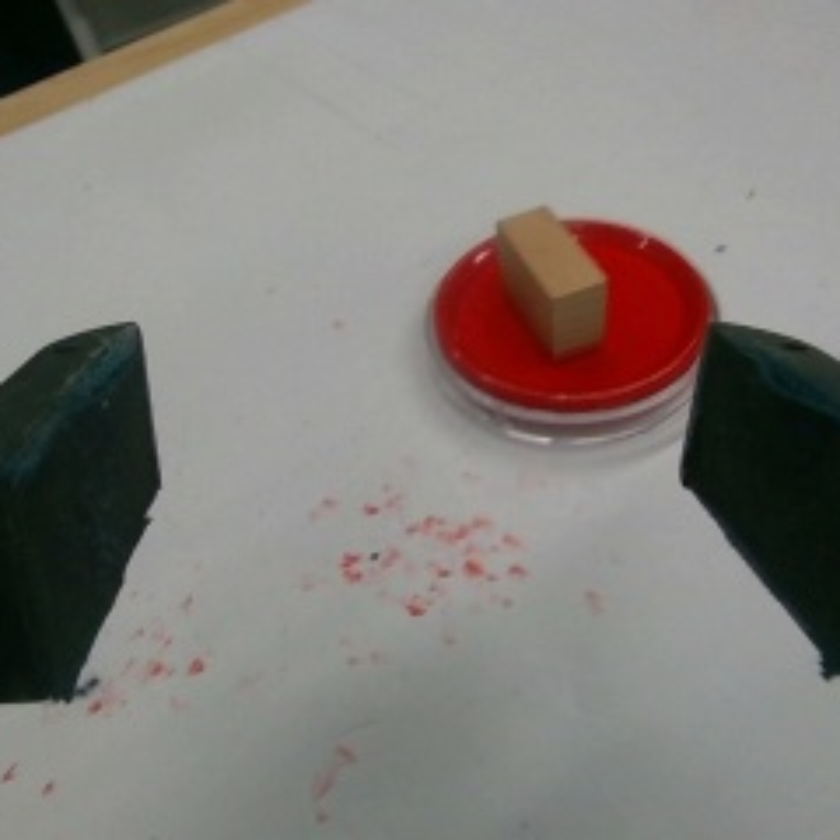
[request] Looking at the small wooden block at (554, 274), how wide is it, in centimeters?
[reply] 2.4 cm
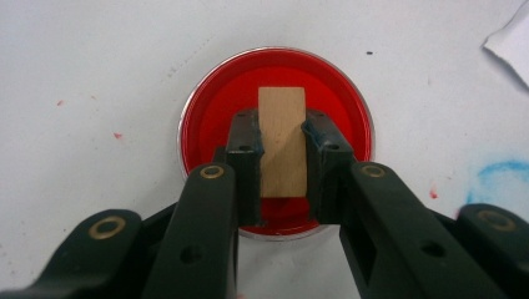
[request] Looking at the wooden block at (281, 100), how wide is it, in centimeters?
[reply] 1.2 cm
